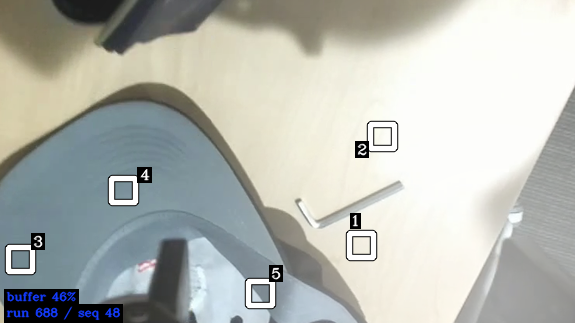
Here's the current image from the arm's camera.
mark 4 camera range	0.319 meters
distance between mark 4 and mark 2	0.149 meters
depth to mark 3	0.315 meters
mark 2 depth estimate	0.322 meters
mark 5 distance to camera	0.315 meters
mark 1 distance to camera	0.344 meters
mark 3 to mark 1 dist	0.201 meters
